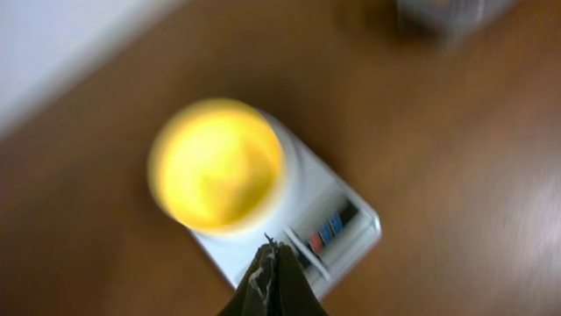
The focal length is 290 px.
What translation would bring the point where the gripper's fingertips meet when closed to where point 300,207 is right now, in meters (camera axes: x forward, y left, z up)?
(0.185, -0.020, -0.014)

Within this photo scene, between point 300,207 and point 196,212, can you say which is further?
point 300,207

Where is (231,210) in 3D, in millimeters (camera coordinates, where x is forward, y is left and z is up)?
(269, 47, -49)

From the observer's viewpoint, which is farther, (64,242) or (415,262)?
(64,242)

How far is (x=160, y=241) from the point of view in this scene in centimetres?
31.4

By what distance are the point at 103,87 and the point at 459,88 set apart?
45.1cm

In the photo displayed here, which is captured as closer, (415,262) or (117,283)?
(415,262)

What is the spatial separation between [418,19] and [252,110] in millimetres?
231

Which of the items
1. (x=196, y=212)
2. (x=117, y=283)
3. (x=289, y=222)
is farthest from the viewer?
(x=117, y=283)

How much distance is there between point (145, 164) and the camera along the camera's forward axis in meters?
0.346

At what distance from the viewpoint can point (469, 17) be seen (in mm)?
322

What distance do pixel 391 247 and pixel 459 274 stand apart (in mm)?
64

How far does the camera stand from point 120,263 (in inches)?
12.36

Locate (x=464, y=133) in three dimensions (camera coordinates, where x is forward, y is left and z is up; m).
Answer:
(0.298, -0.193, 0.026)

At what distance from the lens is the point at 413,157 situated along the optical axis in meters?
0.299

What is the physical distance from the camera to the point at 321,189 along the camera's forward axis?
282mm

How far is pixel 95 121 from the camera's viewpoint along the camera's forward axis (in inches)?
14.79

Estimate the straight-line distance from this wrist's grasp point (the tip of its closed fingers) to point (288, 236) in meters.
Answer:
0.185

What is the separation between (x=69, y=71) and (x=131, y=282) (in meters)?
0.315

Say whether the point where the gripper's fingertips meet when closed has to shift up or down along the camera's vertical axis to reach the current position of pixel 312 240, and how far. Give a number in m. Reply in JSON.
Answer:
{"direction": "down", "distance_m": 0.045}

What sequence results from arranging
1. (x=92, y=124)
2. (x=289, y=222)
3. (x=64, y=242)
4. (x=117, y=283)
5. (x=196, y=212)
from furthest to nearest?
(x=92, y=124) → (x=64, y=242) → (x=117, y=283) → (x=289, y=222) → (x=196, y=212)

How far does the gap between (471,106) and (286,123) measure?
0.663ft

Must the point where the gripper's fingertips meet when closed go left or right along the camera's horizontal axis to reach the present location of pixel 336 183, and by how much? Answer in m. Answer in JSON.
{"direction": "right", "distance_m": 0.055}

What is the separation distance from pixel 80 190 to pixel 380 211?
1.166 feet

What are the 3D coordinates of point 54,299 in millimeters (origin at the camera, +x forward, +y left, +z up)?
(313, 252, -157)

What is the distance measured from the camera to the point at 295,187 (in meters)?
0.284

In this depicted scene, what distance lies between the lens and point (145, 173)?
1.122 ft
